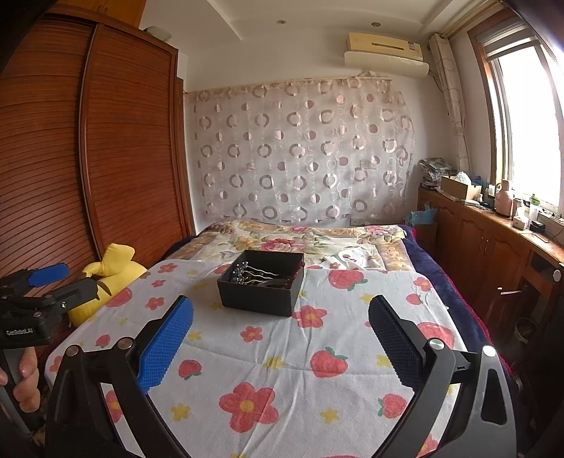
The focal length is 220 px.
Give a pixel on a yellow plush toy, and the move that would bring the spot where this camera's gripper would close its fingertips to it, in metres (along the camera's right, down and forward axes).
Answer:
[105,278], offset (-0.634, 0.110, 0.457)

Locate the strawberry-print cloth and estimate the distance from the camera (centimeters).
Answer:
(282, 370), 23.8 centimeters

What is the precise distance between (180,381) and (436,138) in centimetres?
255.3

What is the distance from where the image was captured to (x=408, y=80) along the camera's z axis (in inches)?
58.30

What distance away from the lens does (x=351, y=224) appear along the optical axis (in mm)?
2142

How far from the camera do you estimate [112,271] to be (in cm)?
60.2

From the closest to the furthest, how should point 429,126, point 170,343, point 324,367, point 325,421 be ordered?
1. point 170,343
2. point 325,421
3. point 324,367
4. point 429,126

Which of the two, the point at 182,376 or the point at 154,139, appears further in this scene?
the point at 154,139

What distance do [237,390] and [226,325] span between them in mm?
124

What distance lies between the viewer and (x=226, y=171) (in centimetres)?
214.8

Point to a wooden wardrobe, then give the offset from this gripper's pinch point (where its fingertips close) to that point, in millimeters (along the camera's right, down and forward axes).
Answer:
(105,141), offset (-796, -474, 540)

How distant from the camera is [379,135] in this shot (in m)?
1.759

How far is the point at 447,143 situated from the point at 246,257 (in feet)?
7.820

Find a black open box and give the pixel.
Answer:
[261, 287]

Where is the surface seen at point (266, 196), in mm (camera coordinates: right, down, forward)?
(-147, -414, 2184)

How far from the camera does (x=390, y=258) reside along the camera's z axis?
101.5 centimetres

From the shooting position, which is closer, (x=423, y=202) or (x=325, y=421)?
(x=325, y=421)

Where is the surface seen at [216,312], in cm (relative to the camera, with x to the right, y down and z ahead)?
(-11.2, 12.9, 35.0)

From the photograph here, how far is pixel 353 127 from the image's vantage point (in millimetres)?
1786

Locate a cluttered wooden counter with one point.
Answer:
(494, 218)

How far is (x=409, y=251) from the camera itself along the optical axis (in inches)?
41.65

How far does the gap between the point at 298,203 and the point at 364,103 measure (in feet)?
3.996
